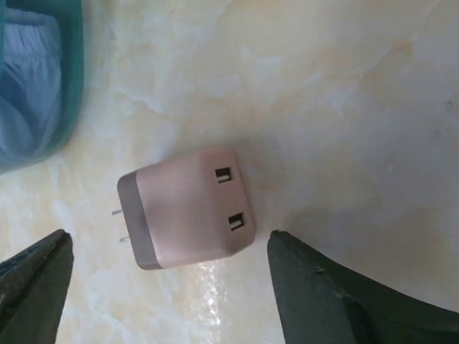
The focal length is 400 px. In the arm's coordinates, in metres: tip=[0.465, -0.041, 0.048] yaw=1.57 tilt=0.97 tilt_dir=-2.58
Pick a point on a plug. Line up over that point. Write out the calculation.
Plug: at (182, 196)
Spot straight below the gripper: (176, 235)
Gap right in the picture ~ 0.002 m
Gap up in the picture ~ 0.015 m
Picture right, in the arm's axes = (cos(yaw), sin(yaw)) = (cos(1.57), sin(1.57)) = (0.001, 1.000)
Picture up, in the arm's axes = (-sin(yaw), cos(yaw)) = (-1.000, 0.001)
Move = gap right * picture right + gap up * picture up = 0.002 * (0.001, 1.000) + 0.015 * (-1.000, 0.001) = (-0.015, 0.002) m
New position = tip + move = (0.465, -0.041) + (-0.015, 0.002) = (0.450, -0.039) m
Distance to move = sqrt((-0.015)**2 + 0.002**2) = 0.015 m
Lined up already (within 0.02 m)? 0.015 < 0.02, so yes
